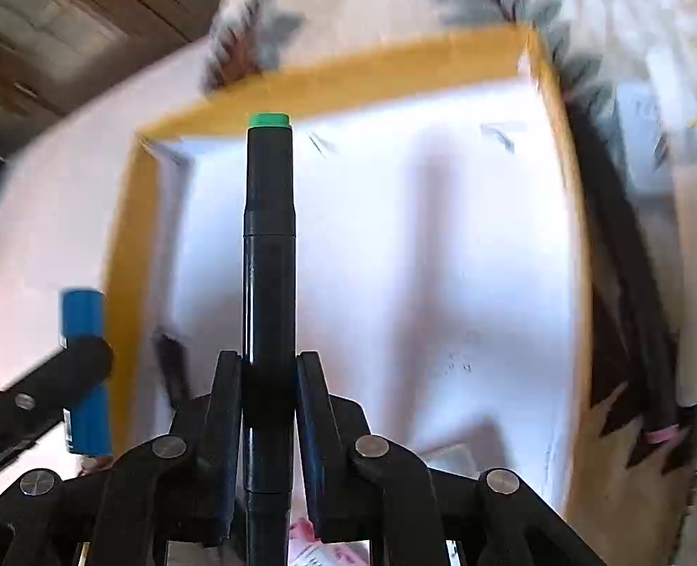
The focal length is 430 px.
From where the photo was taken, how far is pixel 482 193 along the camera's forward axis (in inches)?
6.88

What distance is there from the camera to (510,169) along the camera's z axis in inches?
6.73

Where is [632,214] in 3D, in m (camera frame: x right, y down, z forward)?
(0.115, -0.025, 0.143)

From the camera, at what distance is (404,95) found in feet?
0.62

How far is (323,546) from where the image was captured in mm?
153

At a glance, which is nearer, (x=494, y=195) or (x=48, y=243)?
(x=494, y=195)

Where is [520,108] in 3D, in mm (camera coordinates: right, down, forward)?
(80, -76, 172)

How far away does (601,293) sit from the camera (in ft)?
0.49

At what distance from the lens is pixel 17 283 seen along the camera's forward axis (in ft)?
4.39

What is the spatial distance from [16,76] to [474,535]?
197.7 centimetres

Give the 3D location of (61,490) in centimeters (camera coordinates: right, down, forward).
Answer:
(-5.0, 3.9, 5.9)

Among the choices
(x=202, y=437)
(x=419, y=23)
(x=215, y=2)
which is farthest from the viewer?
(x=215, y=2)

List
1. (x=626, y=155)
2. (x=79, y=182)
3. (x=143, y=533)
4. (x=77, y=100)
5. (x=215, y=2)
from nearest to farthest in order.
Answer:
(x=143, y=533)
(x=626, y=155)
(x=215, y=2)
(x=79, y=182)
(x=77, y=100)

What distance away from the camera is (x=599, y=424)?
0.14 metres

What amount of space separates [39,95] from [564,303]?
1990mm

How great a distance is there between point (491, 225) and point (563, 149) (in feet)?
0.15

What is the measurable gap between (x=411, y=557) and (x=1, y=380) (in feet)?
5.99

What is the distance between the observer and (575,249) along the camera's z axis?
14.7 cm

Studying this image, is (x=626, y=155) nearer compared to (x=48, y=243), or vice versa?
(x=626, y=155)

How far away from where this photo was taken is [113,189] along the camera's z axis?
1.12m

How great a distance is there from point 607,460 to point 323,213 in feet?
0.55

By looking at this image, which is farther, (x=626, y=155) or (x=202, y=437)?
(x=626, y=155)

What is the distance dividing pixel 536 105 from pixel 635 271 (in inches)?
3.26
